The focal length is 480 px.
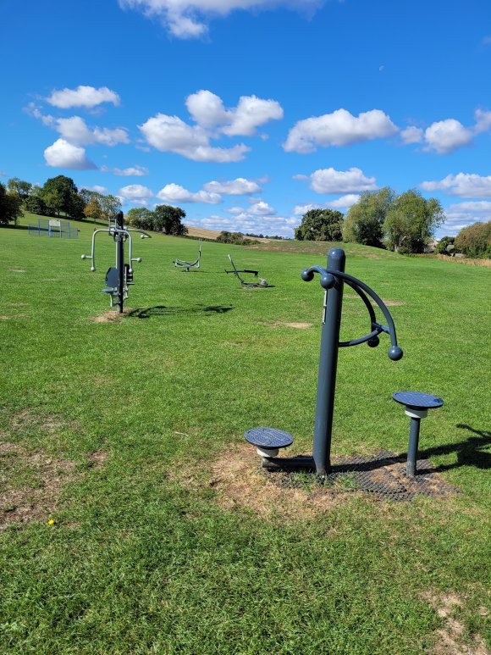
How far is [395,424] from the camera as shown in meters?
4.87

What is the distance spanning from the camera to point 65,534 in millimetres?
2910

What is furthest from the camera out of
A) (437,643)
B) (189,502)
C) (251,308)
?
(251,308)

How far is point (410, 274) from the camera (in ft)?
76.5

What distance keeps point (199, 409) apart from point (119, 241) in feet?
18.5

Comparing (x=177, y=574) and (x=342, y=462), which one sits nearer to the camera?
(x=177, y=574)

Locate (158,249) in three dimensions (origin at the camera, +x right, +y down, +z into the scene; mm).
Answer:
(-6975, -6261, 38969)

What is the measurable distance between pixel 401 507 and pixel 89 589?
2.09 metres

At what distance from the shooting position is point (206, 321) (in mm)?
9992

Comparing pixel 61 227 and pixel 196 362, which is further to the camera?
pixel 61 227

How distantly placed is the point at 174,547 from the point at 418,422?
207 cm

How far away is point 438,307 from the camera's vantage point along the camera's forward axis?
13.1 meters

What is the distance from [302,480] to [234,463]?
1.96ft

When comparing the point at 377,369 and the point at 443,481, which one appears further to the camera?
the point at 377,369

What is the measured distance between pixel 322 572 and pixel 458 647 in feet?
2.32

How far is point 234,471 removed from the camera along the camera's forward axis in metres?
3.78

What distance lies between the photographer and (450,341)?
9000 mm

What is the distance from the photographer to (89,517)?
3.08 meters

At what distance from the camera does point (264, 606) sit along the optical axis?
2.40m

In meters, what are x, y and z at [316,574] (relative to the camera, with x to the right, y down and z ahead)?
(0.38, 1.33, 2.63)

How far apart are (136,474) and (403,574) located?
197cm

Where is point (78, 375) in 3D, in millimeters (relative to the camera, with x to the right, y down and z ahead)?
(-2098, 605, 6082)

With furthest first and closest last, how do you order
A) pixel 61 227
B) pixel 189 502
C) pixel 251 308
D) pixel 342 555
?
pixel 61 227 > pixel 251 308 > pixel 189 502 > pixel 342 555
